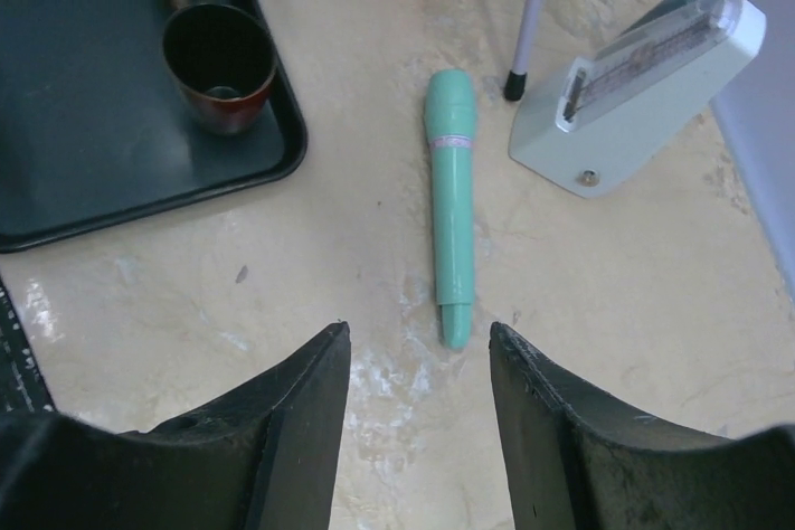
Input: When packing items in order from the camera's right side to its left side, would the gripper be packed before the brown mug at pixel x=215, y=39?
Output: yes
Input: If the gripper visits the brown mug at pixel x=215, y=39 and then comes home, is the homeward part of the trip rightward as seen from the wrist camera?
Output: yes
